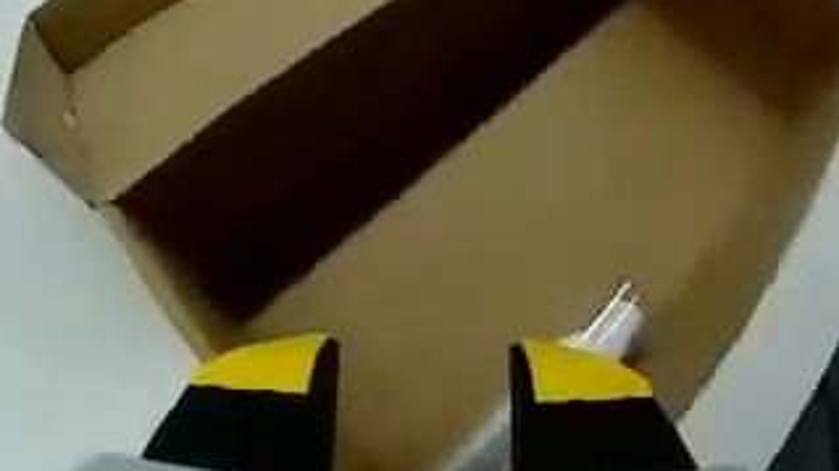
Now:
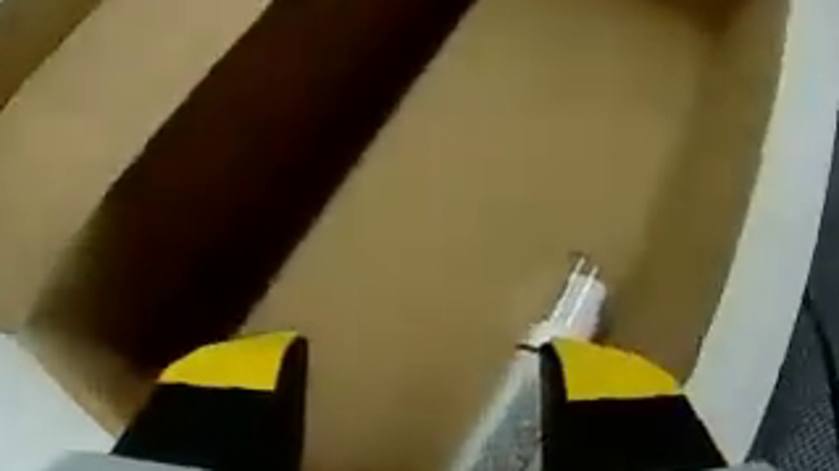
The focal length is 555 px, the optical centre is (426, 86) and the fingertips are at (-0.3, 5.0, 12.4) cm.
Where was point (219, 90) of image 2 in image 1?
[319, 70]
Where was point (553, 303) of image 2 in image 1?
[591, 320]
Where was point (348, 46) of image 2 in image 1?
[454, 54]
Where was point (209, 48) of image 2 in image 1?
[326, 26]
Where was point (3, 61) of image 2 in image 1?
out of view
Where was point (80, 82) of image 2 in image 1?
[202, 29]
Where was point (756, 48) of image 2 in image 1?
[819, 126]
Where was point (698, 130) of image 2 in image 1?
[753, 199]
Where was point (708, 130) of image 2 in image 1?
[763, 193]
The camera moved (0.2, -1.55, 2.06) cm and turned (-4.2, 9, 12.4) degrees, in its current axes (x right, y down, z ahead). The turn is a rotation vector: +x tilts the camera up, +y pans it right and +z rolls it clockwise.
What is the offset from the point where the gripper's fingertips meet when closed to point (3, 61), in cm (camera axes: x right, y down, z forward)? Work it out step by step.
In image 1: out of view, so can't triangulate
Depth ≈ 21.0 cm
Right of the camera ≈ -20.3 cm
Down from the camera ≈ -1.2 cm
From the fingertips = (right, down, depth) - fingertips = (-20.3, -1.2, 21.0) - (-0.3, 5.0, 12.4) = (-20.0, -6.2, 8.6) cm
Is that point where the fingertips would close? no
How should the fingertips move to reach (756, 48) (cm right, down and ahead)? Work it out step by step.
In image 1: (819, 126)
Lens distortion: too large to triangulate
Depth ≈ 19.7 cm
Right of the camera ≈ 13.4 cm
Down from the camera ≈ -1.6 cm
From the fingertips = (right, down, depth) - fingertips = (13.4, -1.6, 19.7) - (-0.3, 5.0, 12.4) = (13.7, -6.6, 7.3) cm
Is that point where the fingertips would close? no
